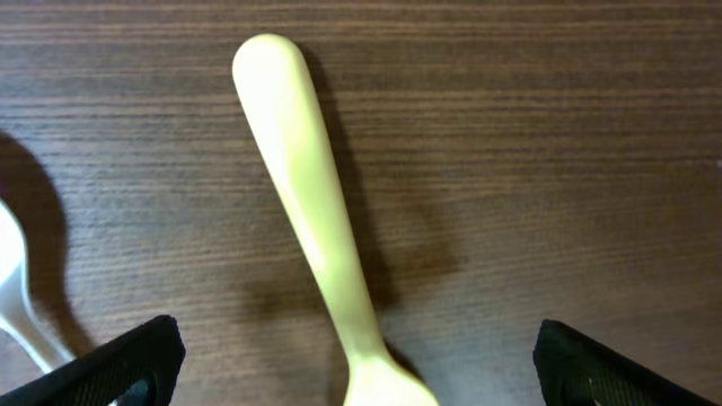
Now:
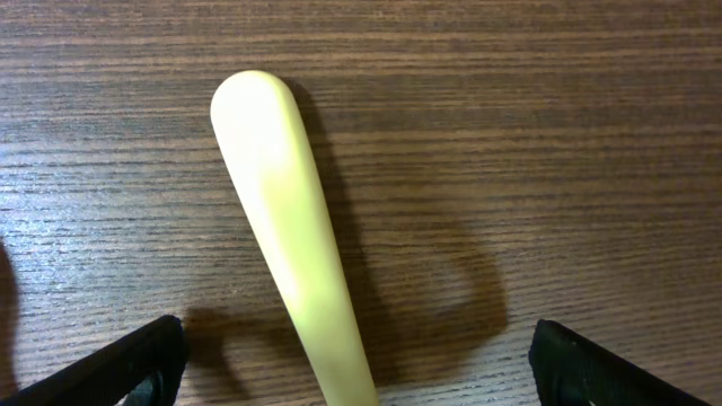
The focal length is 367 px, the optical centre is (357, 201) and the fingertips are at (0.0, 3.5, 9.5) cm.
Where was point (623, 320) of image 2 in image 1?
[587, 258]
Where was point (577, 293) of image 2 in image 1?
[547, 235]
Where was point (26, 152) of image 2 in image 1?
[72, 105]
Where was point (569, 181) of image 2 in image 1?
[543, 136]
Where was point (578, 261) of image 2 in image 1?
[549, 206]
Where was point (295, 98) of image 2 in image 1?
[306, 62]
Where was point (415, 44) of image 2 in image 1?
[410, 14]
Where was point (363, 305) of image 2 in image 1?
[363, 241]
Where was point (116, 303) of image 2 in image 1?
[151, 237]
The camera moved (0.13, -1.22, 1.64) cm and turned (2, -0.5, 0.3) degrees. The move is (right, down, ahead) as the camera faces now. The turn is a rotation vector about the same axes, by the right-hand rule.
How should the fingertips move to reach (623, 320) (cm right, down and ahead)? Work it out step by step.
Same point in image 1: (587, 258)
Lens distortion: small
Corrected for the turn = (587, 258) rotated by (-2, 0.5, -0.3) degrees = (593, 270)
Parallax in y = 270 - 320 = -50 px
Pixels from centre = 270 - 201 = 69 px
Depth = (focal length · move down - pixels from centre · move ahead) / parallax = (367 · (-1.22) - 69 · 1.64) / (-50) = (-447.74 - 113.16) / (-50) = -560.9 / (-50) = 11.2 cm
Right of the camera = (x - centre x) · depth / focal length = (623 - 357) · 11.2 / 367 = 8.1 cm
Down from the camera = (y - centre y) · depth / focal length = (320 - 201) · 11.2 / 367 = 3.6 cm
Offset = (right, down, depth) - fingertips = (8.1, 3.6, 11.2) - (0.0, 3.5, 9.5) = (8.1, 0.1, 1.7) cm
Between the fingers? no
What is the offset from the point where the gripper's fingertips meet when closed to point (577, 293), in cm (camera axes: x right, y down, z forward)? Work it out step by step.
Same point in image 1: (547, 235)
Lens distortion: small
Corrected for the turn = (547, 235) rotated by (-2, 0.5, -0.3) degrees = (552, 247)
Parallax in y = 247 - 293 = -46 px
Pixels from centre = 247 - 201 = 46 px
Depth = (focal length · move down - pixels from centre · move ahead) / parallax = (367 · (-1.22) - 46 · 1.64) / (-46) = (-447.74 - 75.44) / (-46) = -523.18 / (-46) = 11.4 cm
Right of the camera = (x - centre x) · depth / focal length = (577 - 357) · 11.4 / 367 = 6.8 cm
Down from the camera = (y - centre y) · depth / focal length = (293 - 201) · 11.4 / 367 = 2.9 cm
Offset = (right, down, depth) - fingertips = (6.8, 2.9, 11.4) - (0.0, 3.5, 9.5) = (6.8, -0.6, 1.9) cm
Between the fingers? no
